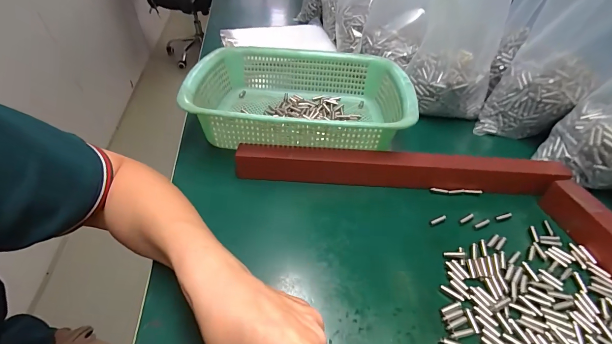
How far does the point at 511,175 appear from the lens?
36.8 cm

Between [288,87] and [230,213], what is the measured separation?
10.03 inches

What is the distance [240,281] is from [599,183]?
43.6 cm

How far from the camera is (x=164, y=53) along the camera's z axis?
2.363 meters

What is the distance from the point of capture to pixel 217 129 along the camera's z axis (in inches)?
14.80

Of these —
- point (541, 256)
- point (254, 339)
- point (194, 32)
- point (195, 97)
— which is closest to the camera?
point (254, 339)

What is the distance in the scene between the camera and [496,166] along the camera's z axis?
0.369 meters

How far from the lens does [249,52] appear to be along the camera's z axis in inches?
20.12

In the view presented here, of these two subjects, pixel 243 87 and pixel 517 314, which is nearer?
pixel 517 314

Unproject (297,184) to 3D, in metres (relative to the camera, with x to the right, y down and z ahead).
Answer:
(-0.011, 0.016, 0.389)

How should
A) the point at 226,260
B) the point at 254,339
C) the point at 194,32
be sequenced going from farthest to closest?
the point at 194,32 > the point at 226,260 > the point at 254,339

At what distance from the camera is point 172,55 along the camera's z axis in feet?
7.850

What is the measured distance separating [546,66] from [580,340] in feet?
1.133

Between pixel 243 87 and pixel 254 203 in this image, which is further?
pixel 243 87

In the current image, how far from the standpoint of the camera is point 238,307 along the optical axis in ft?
0.633

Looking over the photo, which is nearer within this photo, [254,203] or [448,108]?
[254,203]

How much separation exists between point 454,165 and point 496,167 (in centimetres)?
5.1

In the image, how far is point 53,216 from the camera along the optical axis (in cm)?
25.8

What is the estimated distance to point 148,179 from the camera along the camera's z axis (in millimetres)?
315

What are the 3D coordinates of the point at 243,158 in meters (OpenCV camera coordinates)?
(-0.074, -0.016, 0.367)

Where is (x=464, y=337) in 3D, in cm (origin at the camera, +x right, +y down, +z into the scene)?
(13.1, 13.7, 25.4)

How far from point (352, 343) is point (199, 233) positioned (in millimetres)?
153

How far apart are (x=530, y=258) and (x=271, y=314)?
277 millimetres
